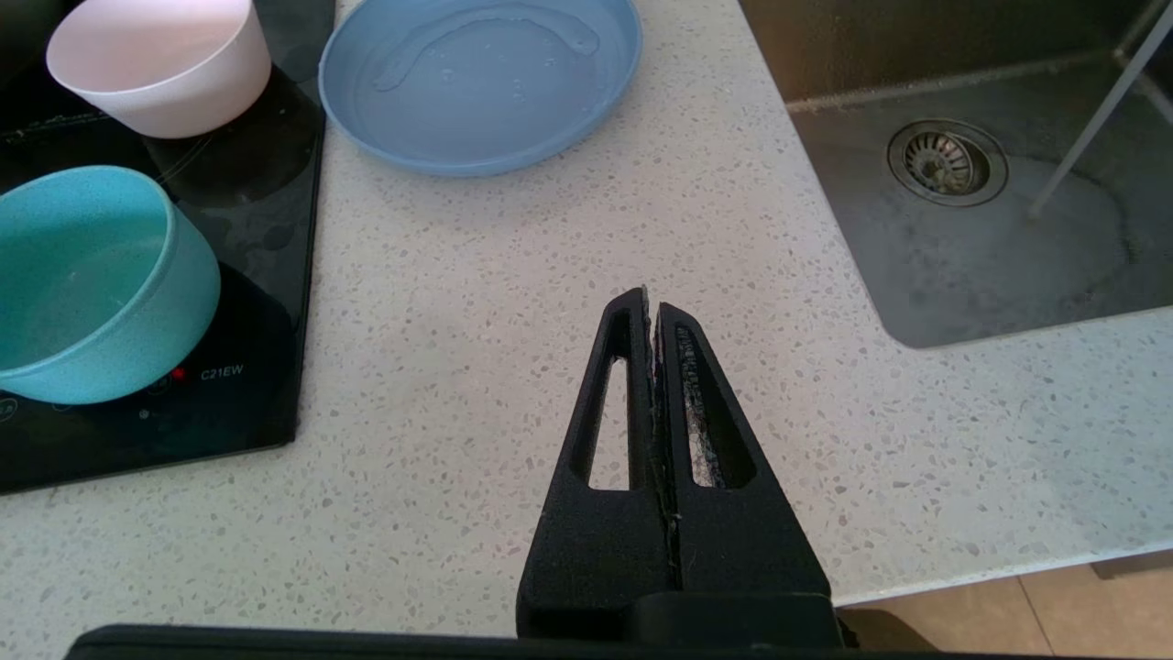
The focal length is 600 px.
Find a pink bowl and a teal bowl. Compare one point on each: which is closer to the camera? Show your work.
Pink bowl: pixel (165, 60), depth ~ 39.9 cm
Teal bowl: pixel (107, 259), depth ~ 33.3 cm
Compare the depths: 33.3 < 39.9
Answer: teal bowl
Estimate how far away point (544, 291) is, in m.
0.319
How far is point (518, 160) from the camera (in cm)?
33.4
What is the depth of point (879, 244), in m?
0.568
